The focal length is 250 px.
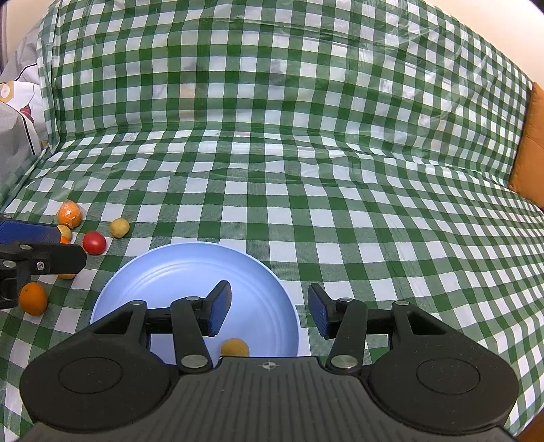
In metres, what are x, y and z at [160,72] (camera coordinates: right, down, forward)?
(-0.226, -0.321, 0.420)

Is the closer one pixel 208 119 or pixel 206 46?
pixel 206 46

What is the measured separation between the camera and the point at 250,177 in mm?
403

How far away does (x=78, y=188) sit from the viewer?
13.32 inches

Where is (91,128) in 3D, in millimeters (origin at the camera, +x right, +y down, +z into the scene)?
(-418, -231, 453)

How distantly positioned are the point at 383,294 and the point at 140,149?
1.564 feet

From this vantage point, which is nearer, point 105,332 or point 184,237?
point 105,332

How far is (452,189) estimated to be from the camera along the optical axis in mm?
485

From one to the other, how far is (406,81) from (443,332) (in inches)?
23.53

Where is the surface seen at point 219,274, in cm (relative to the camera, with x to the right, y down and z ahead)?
(-5.5, 5.1, 26.9)

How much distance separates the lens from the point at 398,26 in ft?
1.258

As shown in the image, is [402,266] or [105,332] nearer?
[105,332]

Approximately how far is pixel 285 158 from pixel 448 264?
33.0cm

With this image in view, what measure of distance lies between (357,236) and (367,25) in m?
0.460

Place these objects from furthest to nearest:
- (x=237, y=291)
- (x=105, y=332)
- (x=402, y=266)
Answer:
1. (x=402, y=266)
2. (x=237, y=291)
3. (x=105, y=332)

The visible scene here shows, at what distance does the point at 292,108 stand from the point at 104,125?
1.410 ft

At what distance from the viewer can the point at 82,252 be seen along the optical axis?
0.426ft

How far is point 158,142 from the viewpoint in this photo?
0.456 metres

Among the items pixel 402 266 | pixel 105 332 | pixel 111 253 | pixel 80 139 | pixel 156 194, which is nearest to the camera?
pixel 105 332

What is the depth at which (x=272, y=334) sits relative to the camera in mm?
228

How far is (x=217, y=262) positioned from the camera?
27.2 centimetres

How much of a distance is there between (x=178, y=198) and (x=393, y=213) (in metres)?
0.340

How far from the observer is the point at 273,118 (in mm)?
513
